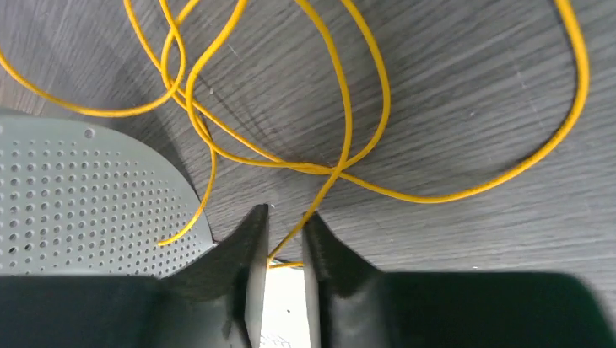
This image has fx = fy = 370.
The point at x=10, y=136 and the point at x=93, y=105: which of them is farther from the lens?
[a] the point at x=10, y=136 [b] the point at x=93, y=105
[b] the point at x=93, y=105
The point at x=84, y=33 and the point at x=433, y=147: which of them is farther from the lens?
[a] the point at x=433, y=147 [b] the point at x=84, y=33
[b] the point at x=84, y=33
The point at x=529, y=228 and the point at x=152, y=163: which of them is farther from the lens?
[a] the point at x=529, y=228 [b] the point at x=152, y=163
[b] the point at x=152, y=163
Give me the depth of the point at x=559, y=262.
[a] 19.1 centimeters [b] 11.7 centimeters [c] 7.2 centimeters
[b] 11.7 centimeters
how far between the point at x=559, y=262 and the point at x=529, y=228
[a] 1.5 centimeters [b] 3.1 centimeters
[a] 1.5 centimeters
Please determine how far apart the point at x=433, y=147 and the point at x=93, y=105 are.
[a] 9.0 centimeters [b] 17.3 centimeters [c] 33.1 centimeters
[b] 17.3 centimeters
